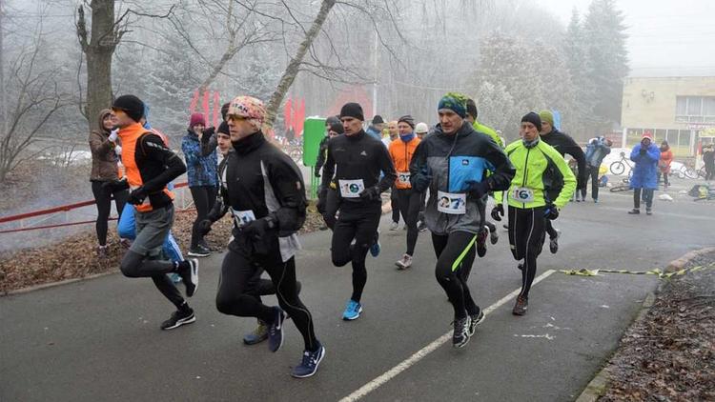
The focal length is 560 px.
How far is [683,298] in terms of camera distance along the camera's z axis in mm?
6047

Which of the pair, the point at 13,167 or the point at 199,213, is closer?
the point at 199,213

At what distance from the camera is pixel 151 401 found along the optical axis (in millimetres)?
3768

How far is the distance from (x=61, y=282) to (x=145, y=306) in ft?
4.75

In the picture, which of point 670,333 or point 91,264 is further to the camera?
point 91,264

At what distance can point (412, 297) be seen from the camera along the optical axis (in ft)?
20.4

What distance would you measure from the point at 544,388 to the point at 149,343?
10.6ft

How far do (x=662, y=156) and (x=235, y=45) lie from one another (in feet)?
53.9

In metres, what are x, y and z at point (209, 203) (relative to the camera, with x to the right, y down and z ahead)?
(-2.11, 0.03, 7.95)

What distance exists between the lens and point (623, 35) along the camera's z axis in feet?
196

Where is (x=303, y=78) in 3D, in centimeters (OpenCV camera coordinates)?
(-393, -894, 4072)

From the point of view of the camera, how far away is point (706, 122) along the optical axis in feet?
157

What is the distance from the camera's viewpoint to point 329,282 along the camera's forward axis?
6.83 metres

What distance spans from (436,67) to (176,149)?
32.6m

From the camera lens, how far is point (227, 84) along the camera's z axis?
98.2 ft

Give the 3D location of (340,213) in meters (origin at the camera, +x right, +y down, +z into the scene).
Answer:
(-0.17, 0.13, 5.56)

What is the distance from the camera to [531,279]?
18.7 ft

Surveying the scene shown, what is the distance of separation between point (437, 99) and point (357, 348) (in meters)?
50.4

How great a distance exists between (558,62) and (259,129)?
52.0 metres

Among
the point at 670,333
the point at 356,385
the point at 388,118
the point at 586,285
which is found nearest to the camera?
the point at 356,385

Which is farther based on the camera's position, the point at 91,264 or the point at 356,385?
the point at 91,264

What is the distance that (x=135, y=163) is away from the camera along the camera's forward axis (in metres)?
4.88

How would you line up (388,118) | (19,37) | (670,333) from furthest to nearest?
1. (388,118)
2. (19,37)
3. (670,333)
